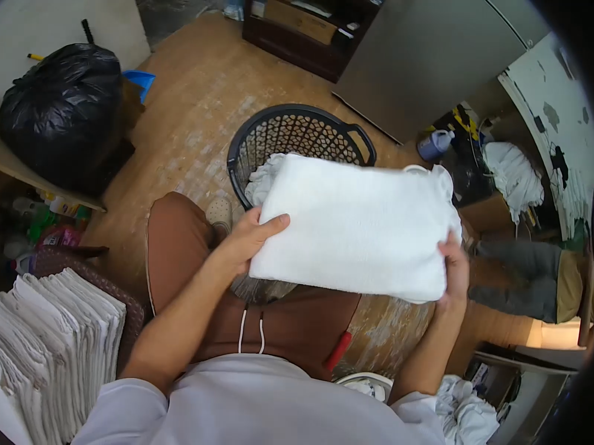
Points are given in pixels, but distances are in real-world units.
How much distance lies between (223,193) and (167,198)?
0.45 metres

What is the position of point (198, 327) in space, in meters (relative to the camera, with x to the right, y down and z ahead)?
(-0.140, 0.156, 0.284)

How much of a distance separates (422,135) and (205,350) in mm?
1503

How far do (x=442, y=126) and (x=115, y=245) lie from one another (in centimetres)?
190.2

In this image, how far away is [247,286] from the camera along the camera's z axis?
905 millimetres

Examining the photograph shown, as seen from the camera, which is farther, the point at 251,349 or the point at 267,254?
the point at 251,349

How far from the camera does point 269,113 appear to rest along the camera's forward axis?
2.209 feet

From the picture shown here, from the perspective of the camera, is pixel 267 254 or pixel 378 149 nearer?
pixel 267 254

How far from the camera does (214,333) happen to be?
370 millimetres

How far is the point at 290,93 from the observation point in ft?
3.67

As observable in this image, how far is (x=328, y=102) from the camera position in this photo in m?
1.15

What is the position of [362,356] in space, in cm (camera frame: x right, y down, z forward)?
(36.4, 67.9, 99.0)

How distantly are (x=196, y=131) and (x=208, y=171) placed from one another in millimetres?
228

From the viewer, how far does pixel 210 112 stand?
97.1 centimetres

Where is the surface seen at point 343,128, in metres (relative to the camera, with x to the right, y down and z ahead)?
(0.170, -0.324, 0.730)

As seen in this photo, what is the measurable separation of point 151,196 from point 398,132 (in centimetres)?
137.2

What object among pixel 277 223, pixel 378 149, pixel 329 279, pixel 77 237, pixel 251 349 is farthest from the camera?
pixel 378 149

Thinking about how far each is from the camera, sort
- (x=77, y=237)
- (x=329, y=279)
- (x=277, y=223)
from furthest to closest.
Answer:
(x=77, y=237) > (x=277, y=223) > (x=329, y=279)

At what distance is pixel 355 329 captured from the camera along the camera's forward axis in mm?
996

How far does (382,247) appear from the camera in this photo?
0.31 meters

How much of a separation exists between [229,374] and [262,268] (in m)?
0.17

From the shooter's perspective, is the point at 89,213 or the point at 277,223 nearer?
the point at 277,223

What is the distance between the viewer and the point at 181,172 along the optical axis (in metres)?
0.89
